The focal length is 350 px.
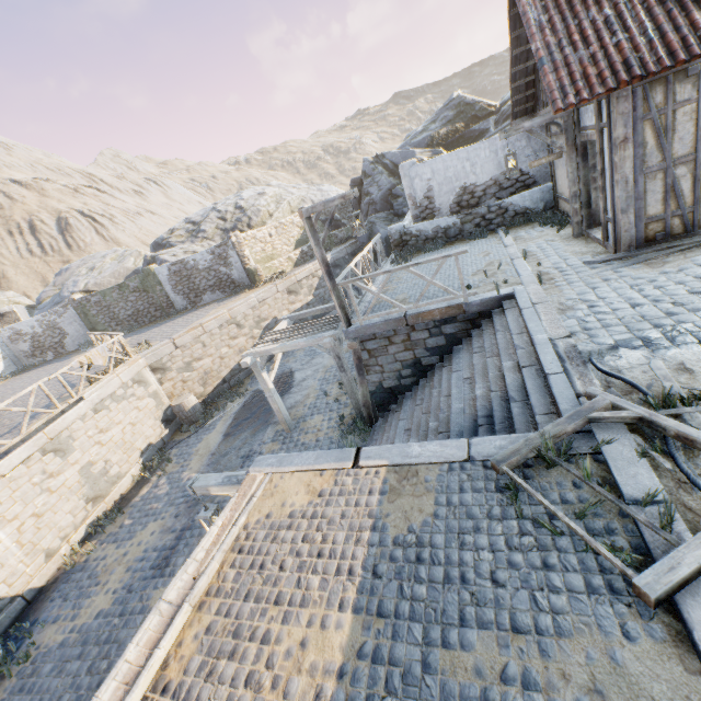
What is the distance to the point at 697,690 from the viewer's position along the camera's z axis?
6.27ft

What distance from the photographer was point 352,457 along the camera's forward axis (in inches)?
179

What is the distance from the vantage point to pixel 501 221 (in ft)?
41.2

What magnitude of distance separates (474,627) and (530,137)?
13.6 meters

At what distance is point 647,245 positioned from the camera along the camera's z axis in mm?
6840

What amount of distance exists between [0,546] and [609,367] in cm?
1355

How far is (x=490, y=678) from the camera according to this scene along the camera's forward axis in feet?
7.36

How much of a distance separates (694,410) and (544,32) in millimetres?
7394

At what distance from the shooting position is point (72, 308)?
23.6 m

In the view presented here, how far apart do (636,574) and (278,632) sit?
2771 millimetres

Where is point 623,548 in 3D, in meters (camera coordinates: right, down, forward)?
(2.04, 1.48, 2.62)

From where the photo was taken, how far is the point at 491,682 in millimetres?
2223

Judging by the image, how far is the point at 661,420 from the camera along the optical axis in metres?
3.22

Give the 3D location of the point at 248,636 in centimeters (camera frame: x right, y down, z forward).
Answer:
(-88, 245, 300)

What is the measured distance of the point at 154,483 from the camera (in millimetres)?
11875

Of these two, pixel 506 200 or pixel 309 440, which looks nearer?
pixel 309 440

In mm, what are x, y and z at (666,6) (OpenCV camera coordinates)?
(5233, -5705, 5805)

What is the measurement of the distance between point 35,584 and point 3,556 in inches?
43.1

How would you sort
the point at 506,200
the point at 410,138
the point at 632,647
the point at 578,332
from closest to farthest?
the point at 632,647 → the point at 578,332 → the point at 506,200 → the point at 410,138

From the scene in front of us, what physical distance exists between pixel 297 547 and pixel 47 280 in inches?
2068

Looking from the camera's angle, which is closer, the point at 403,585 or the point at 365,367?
the point at 403,585

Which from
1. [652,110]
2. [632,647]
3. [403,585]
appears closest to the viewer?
[632,647]

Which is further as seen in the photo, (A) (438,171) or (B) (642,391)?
(A) (438,171)
